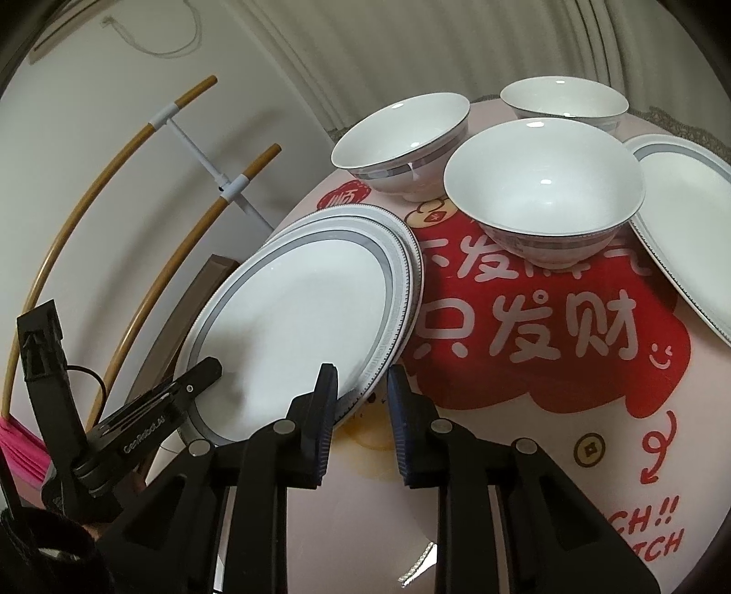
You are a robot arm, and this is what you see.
Prompt: Which is farther out, the spot at pixel x=387, y=494 or the spot at pixel x=393, y=65?
Response: the spot at pixel x=393, y=65

Prompt: Is it more than 8 cm from the camera to the spot at pixel x=509, y=98? Answer yes or no.
Response: yes

Prompt: How much is the distance from the spot at pixel x=509, y=98 to the spot at pixel x=497, y=303? (in centimetres) Roughly is fine.
Response: approx. 19 cm

Prompt: is the spot at pixel x=284, y=323 closer than 40 cm to the camera
Answer yes or no.
Response: yes

Prompt: Along the viewing direction, how far away is the spot at pixel x=458, y=489? (in centimetres) Roughly is fine.
Response: approx. 5 cm

Prompt: From the camera's point of view, which is nearer: the spot at pixel x=523, y=98 or the spot at pixel x=497, y=303?
Response: the spot at pixel x=497, y=303

Prompt: Please estimate how far the spot at pixel x=458, y=489 lies from the spot at pixel x=523, y=98. (in centimetres) Roughly is fine.
Response: approx. 29 cm

